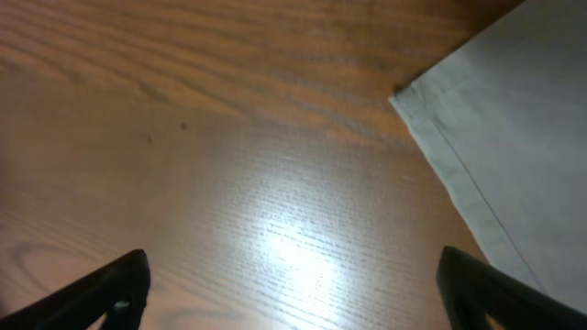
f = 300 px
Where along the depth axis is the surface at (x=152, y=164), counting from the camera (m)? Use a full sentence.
The camera is separated from the surface at (x=152, y=164) by 0.266 metres.
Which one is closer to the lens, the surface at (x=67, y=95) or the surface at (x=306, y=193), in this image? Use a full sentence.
For the surface at (x=67, y=95) versus the surface at (x=306, y=193), closer to the camera is the surface at (x=306, y=193).
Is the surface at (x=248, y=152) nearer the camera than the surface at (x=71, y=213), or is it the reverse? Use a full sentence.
Looking at the surface at (x=248, y=152) and the surface at (x=71, y=213), the camera sits closer to the surface at (x=248, y=152).
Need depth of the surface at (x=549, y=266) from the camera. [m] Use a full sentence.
The camera is separated from the surface at (x=549, y=266) by 0.191 metres.
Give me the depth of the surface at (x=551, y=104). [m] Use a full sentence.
The camera's distance to the surface at (x=551, y=104) comes out to 0.174 metres.
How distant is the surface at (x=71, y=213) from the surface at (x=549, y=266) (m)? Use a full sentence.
The straight-line distance between the surface at (x=549, y=266) and the surface at (x=71, y=213) is 0.413 metres.
